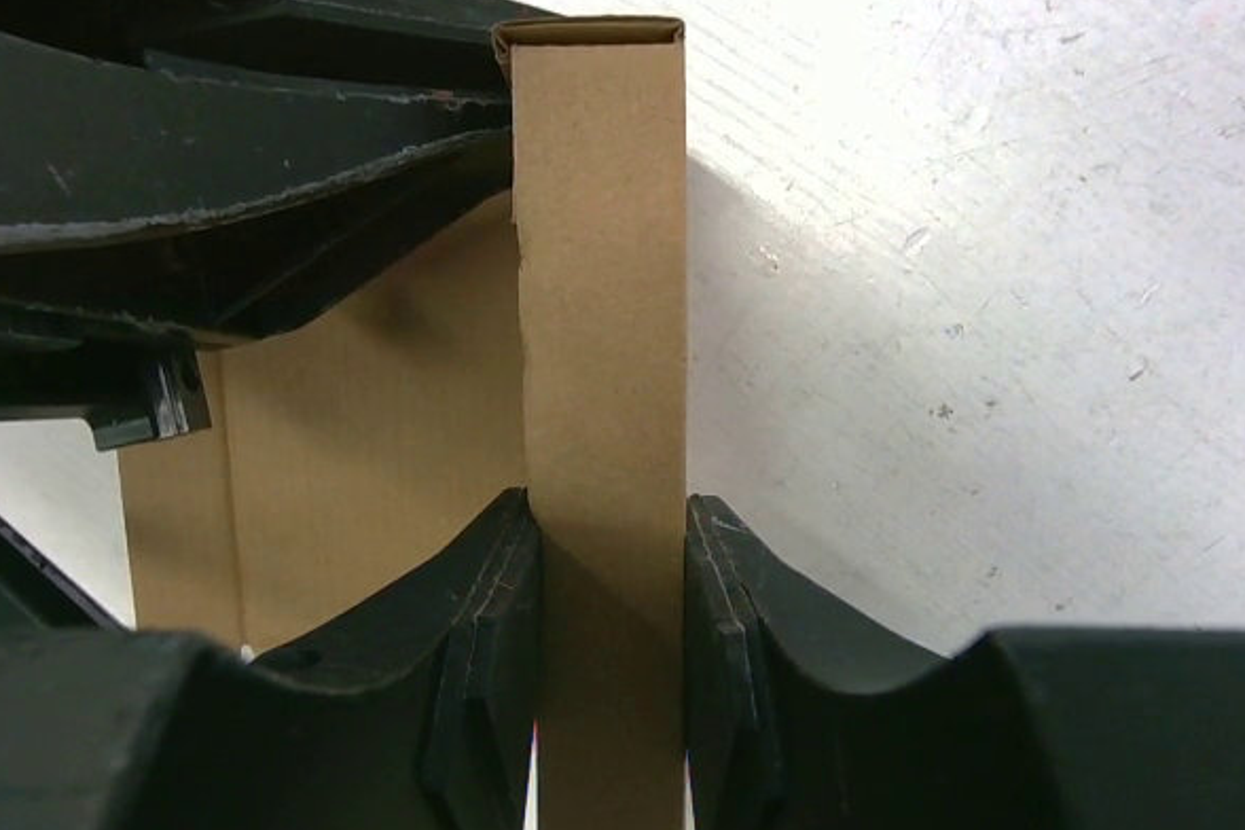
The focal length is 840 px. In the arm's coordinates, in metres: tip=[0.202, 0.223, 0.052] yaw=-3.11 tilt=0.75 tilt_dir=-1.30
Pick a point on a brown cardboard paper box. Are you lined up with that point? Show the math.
Brown cardboard paper box: pixel (371, 428)
Spot straight below the gripper: (597, 479)
Error right in the image ~ -0.067 m
Error up in the image ~ -0.004 m
Image right, in the arm's axes = (cos(yaw), sin(yaw)) = (cos(-3.11), sin(-3.11)) = (-1.000, -0.032)
Image up, in the arm's axes = (-sin(yaw), cos(yaw)) = (0.032, -1.000)
Move = error right * image right + error up * image up = -0.067 * (-1.000, -0.032) + (-0.004) * (0.032, -1.000) = (0.067, 0.006) m
Goal = tip + move = (0.202, 0.223) + (0.067, 0.006) = (0.269, 0.229) m
Distance to move = sqrt(0.067**2 + 0.006**2) = 0.067 m
Lined up (within 0.02 m)? 0.067 >= 0.02, so no
